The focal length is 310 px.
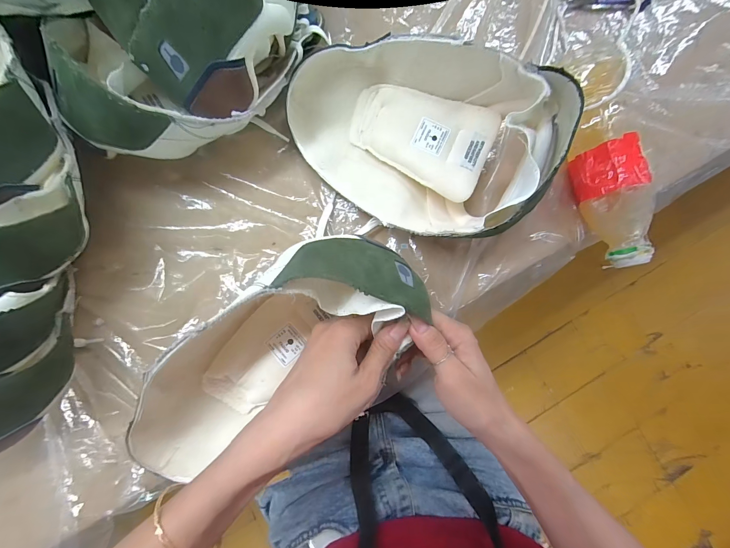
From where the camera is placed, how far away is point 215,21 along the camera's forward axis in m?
0.212

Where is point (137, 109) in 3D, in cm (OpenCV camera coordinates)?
(-16.4, -11.9, 22.6)

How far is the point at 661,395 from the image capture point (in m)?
1.053

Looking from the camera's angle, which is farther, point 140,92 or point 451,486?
point 451,486

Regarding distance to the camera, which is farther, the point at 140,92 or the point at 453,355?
the point at 140,92

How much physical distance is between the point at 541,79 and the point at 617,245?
16.9 cm

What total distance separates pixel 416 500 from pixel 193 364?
28.5 centimetres

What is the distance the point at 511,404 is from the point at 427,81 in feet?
3.382

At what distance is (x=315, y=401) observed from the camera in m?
0.207

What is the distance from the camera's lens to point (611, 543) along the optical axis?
0.237 metres

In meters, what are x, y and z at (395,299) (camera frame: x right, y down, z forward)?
(0.021, 0.018, 0.222)

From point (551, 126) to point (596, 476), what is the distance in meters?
1.192

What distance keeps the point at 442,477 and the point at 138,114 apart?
1.572 feet

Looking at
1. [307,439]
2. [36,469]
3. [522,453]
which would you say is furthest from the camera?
[36,469]

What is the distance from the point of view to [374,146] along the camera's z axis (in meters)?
0.302

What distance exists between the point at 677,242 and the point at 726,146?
1013 mm

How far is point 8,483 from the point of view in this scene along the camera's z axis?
26.8 cm

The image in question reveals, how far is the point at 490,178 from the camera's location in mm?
326

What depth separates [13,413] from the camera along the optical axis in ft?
0.758

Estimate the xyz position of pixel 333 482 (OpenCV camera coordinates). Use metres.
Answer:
(-0.039, 0.253, 0.382)

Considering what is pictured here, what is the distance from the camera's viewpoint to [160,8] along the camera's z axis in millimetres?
214

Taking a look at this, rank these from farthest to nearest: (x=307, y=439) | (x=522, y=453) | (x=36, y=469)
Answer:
(x=36, y=469) > (x=522, y=453) > (x=307, y=439)
